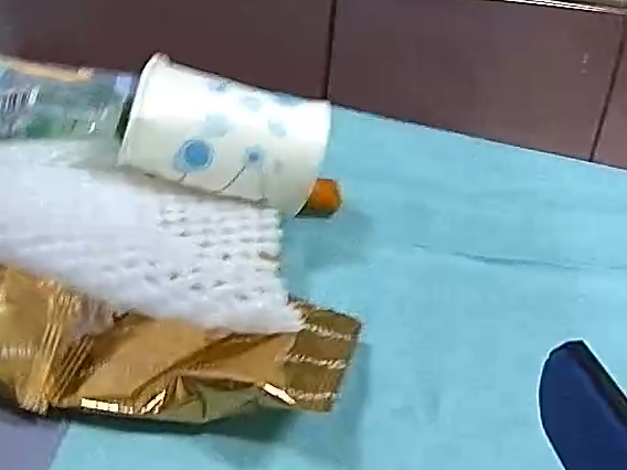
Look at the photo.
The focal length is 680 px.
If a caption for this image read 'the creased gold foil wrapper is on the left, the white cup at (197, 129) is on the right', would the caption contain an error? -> no
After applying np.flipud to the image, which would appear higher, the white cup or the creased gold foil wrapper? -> the creased gold foil wrapper
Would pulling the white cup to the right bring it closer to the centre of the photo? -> yes
